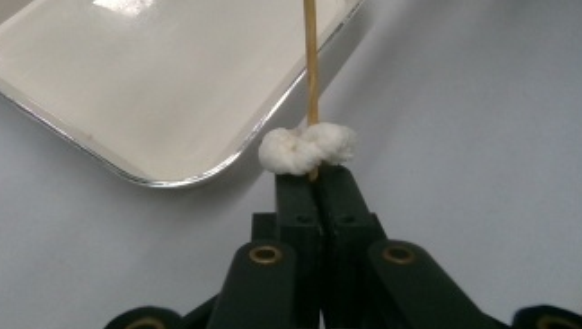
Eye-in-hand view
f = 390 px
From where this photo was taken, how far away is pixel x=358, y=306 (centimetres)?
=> 7.4 cm
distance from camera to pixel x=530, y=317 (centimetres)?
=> 6.0 cm
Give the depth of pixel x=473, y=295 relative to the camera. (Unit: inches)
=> 5.2 in
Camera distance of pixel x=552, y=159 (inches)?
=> 6.3 in
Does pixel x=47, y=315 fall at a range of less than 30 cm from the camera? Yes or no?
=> yes
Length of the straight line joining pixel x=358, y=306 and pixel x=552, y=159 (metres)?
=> 0.129 m
